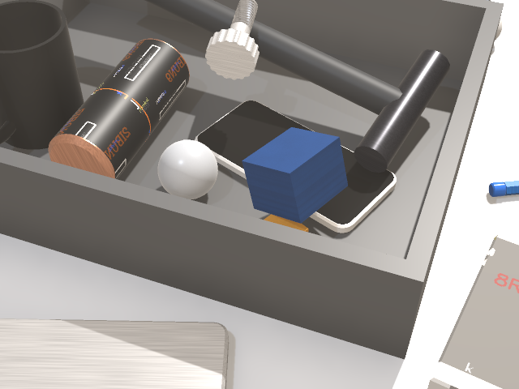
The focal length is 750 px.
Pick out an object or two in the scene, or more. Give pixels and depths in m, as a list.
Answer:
- hammer (336, 78): 0.570 m
- can (122, 110): 0.540 m

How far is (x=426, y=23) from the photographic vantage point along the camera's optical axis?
0.620m

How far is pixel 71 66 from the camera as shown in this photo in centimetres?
56.6

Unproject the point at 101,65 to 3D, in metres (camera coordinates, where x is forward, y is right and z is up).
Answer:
(0.663, -0.139, 0.114)

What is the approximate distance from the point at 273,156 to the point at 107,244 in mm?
122

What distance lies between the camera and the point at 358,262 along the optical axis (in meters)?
0.409

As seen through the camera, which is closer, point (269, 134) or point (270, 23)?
point (269, 134)

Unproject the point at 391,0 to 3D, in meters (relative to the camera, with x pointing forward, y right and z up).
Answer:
(0.617, 0.108, 0.160)

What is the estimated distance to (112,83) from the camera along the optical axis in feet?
1.829

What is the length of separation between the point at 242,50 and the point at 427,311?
0.225 m

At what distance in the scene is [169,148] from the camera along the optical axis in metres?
0.525

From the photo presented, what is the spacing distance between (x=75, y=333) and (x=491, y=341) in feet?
0.979

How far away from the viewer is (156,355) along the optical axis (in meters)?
0.441

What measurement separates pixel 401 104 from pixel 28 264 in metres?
0.288

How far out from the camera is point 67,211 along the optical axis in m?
0.477

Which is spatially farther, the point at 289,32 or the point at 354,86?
the point at 289,32

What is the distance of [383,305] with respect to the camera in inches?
16.74

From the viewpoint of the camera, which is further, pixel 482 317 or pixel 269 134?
pixel 269 134
